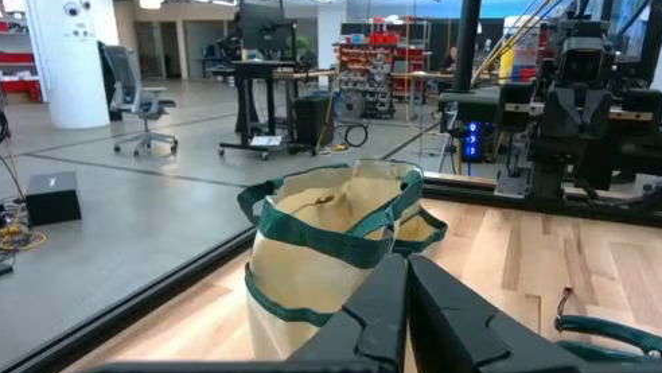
- Give the depth of point (81, 14) relative to the camera. (Unit: centimeters) Digits only.
= 438
- Give the depth of point (20, 216) relative to the camera. (Unit: centimeters) Digits only.
= 272
- Give the depth of point (46, 257) relative to the camera. (Unit: centimeters) Digits only.
= 233
- Give the depth of point (199, 15) relative to the camera. (Unit: centimeters) Digits only.
= 515
- Give the depth of point (7, 279) relative to the camera. (Unit: centimeters) Digits only.
= 214
- Give the depth of point (254, 73) relative to the camera. (Unit: centimeters) Digits only.
= 382
